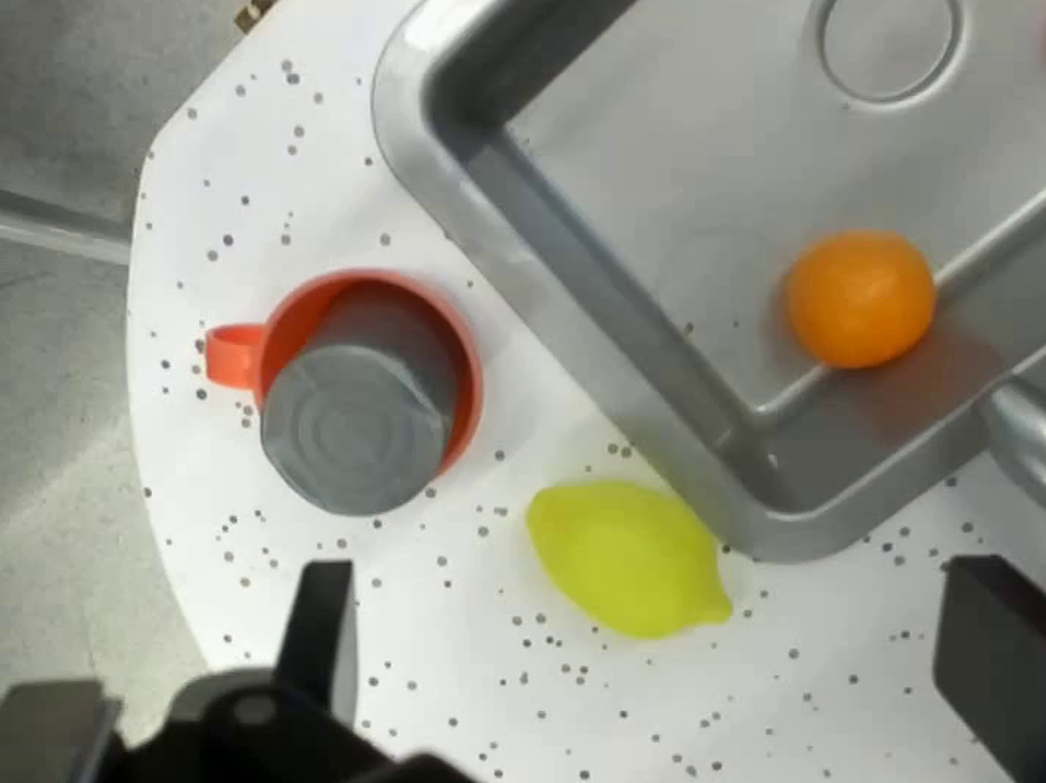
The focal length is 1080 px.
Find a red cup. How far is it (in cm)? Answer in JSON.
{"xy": [450, 335], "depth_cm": 27.1}
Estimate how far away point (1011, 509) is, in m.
0.30
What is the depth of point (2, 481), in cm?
93.8
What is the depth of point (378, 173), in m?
0.29
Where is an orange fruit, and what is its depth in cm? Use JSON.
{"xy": [859, 300], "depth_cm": 30.9}
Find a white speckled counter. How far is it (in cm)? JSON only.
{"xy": [486, 739], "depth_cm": 34.6}
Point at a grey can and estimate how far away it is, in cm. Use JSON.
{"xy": [357, 425], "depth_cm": 24.6}
